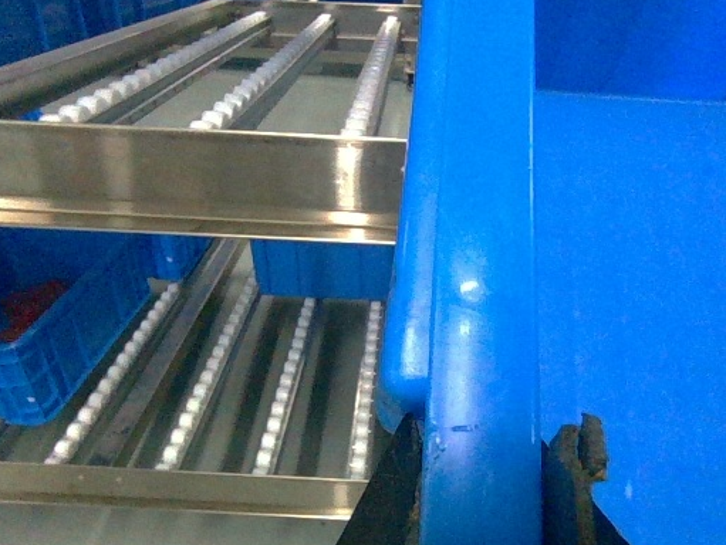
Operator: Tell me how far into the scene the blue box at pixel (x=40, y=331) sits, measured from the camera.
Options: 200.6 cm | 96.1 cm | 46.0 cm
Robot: 96.1 cm
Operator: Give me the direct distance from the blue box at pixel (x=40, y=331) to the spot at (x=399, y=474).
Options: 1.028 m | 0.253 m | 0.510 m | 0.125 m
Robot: 1.028 m
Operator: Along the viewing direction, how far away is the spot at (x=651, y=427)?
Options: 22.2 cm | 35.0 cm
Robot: 22.2 cm
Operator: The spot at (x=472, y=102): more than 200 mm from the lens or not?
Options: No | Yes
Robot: No
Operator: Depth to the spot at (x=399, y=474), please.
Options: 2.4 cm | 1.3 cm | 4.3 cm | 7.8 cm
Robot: 7.8 cm
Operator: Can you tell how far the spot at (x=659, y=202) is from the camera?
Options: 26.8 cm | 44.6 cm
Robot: 26.8 cm
